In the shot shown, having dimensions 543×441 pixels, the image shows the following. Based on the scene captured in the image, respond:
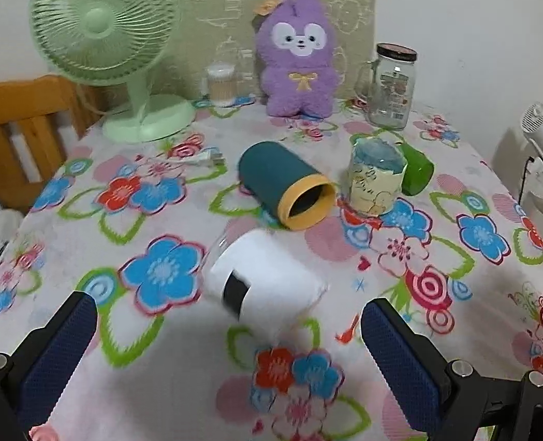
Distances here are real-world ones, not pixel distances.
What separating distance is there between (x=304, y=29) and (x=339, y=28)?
0.108m

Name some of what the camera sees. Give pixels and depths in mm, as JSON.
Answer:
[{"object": "flowered tablecloth", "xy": [171, 412], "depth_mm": 194}, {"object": "white cup", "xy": [257, 283], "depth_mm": 212}]

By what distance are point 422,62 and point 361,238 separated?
492mm

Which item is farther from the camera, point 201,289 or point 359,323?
point 201,289

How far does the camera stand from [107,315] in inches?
9.78

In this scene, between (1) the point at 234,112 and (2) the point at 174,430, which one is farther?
(1) the point at 234,112

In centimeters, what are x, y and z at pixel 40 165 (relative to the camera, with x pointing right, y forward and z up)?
(-57.1, 63.1, 13.3)

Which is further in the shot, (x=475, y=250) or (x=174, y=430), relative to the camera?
(x=475, y=250)

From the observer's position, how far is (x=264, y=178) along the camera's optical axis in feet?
1.089

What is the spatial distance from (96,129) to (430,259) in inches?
22.62

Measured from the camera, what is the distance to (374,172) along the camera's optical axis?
1.040 ft

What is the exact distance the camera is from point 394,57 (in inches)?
17.22

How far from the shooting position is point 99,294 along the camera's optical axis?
26.5 centimetres

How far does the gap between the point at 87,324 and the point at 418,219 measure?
0.356 metres

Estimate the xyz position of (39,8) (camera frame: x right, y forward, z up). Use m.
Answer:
(-0.299, 0.267, 0.284)

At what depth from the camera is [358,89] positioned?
613 mm

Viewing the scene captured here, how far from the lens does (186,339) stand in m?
0.241

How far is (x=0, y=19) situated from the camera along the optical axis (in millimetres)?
394
